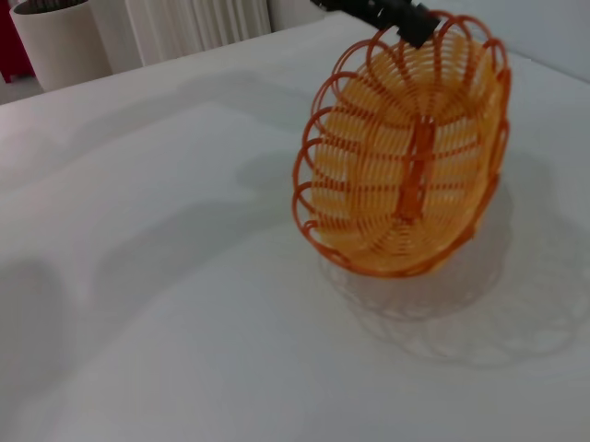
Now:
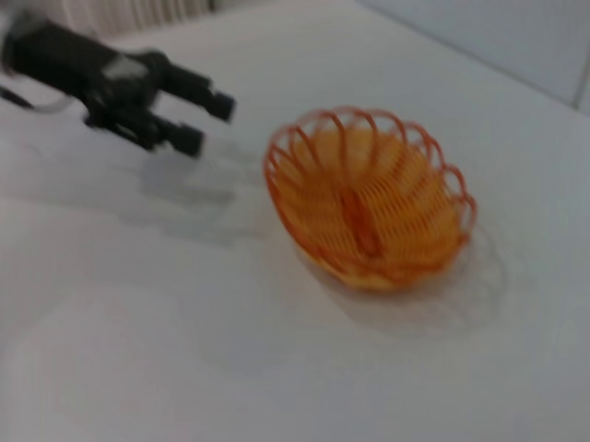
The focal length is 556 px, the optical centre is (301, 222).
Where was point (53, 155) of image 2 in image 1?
[128, 161]
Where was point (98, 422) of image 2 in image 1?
[159, 398]
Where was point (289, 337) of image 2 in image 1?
[349, 325]
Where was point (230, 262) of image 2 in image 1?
[291, 255]
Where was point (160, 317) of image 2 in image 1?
[222, 303]
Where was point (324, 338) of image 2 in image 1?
[386, 326]
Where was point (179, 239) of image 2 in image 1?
[242, 234]
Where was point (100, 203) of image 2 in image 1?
[168, 202]
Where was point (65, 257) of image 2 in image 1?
[135, 249]
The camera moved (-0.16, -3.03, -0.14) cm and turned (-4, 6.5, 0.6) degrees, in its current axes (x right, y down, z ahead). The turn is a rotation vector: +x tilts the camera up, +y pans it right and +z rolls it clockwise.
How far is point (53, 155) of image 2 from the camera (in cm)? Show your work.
Match in image 1: (128, 161)
Lens distortion: small
With the camera's turn undone = (128, 161) rotated by (4, -6.5, -0.6) degrees = (53, 120)
Parallax in y = 120 − 155 = -35 px
Pixels from centre = 120 − 222 = -102 px
Depth = (focal length × move down − pixels from centre × move ahead) / parallax = (556 × (-3.03) − (-102) × (-0.14)) / (-35) = (-1684.68 − 14.28) / (-35) = -1698.96 / (-35) = 48.5 cm
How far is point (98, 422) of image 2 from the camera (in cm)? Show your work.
Match in image 1: (159, 398)
Lens distortion: small
With the camera's turn undone = (159, 398) rotated by (4, -6.5, -0.6) degrees = (95, 363)
Parallax in y = 363 − 422 = -59 px
Pixels from centre = 363 − 222 = 141 px
Depth = (focal length × move down − pixels from centre × move ahead) / parallax = (556 × (-3.03) − 141 × (-0.14)) / (-59) = (-1684.68 − (-19.74)) / (-59) = -1664.94 / (-59) = 28.2 cm
